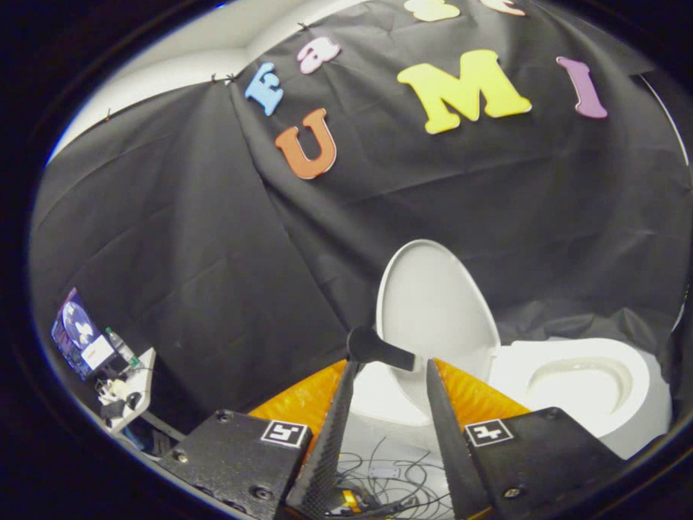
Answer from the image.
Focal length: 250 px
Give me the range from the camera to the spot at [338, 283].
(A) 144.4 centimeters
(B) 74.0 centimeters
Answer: (A) 144.4 centimeters
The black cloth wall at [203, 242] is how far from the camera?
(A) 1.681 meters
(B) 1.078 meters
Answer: (B) 1.078 meters
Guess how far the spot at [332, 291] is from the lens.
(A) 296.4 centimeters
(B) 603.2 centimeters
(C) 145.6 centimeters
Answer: (C) 145.6 centimeters
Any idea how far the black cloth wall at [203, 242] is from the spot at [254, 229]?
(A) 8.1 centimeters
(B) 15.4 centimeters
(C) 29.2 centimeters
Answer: (C) 29.2 centimeters
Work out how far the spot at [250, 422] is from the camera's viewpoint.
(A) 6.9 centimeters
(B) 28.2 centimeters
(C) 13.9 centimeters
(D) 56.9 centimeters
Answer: (A) 6.9 centimeters
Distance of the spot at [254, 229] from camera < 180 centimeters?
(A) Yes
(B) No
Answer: (A) Yes
